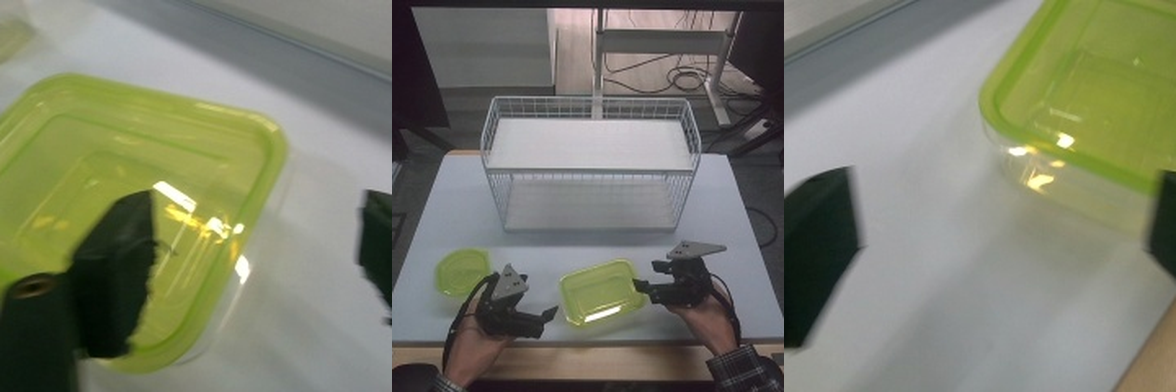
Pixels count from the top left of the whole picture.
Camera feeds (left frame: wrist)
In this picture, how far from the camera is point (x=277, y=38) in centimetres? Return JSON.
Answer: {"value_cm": 25.6}
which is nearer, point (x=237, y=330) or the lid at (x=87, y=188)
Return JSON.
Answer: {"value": "point (x=237, y=330)"}
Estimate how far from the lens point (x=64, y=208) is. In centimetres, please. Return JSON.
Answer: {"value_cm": 21.6}
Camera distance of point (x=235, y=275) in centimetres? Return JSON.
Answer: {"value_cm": 16.8}
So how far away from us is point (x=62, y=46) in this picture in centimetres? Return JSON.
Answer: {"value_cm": 31.7}
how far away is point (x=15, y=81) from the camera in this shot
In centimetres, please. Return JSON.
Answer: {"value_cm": 30.4}
